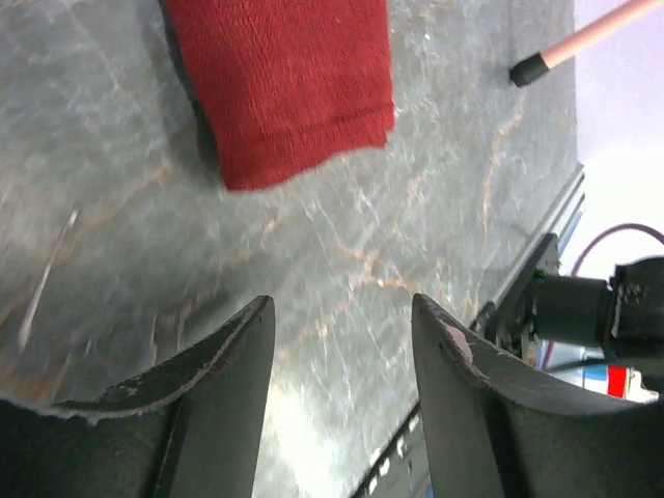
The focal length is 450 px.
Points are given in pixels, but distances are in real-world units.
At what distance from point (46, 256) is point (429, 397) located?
0.325 feet

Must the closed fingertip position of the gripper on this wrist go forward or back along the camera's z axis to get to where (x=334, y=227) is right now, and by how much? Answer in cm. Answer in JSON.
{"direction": "forward", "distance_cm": 4.2}

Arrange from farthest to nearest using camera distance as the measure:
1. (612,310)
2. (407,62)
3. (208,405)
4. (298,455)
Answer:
(612,310) > (407,62) > (298,455) > (208,405)

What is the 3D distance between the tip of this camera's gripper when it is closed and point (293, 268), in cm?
3.3

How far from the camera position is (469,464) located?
7.5cm

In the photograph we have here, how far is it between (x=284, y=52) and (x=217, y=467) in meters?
0.10

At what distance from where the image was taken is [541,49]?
1.366 ft

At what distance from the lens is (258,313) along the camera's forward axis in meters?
0.12

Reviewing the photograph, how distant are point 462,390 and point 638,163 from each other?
2.104 ft

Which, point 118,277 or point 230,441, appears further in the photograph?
point 118,277

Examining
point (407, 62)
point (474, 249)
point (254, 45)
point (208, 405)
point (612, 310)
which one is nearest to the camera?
point (208, 405)

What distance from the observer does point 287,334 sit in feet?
0.57

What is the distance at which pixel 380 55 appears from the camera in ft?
0.53

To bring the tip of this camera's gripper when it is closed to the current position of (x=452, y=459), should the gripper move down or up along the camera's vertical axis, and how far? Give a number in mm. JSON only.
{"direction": "down", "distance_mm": 22}

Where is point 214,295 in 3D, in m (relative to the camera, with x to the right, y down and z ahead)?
(-0.038, 0.015, 0.146)

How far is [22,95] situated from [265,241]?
0.08 m

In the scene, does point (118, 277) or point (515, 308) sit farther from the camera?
point (515, 308)

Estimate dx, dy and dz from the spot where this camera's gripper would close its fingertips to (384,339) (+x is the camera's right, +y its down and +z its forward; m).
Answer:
(0.024, 0.028, 0.080)

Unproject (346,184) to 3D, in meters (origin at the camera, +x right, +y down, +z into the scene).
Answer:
(0.006, -0.028, 0.196)

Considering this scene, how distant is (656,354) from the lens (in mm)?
319

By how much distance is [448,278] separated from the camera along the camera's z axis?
0.29 metres

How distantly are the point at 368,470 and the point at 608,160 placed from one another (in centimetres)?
56.3

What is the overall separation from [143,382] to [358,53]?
12.0cm

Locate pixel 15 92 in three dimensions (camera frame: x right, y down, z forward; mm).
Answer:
(-70, -35, 101)

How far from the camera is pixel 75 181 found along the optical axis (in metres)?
0.11

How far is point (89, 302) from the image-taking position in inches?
4.58
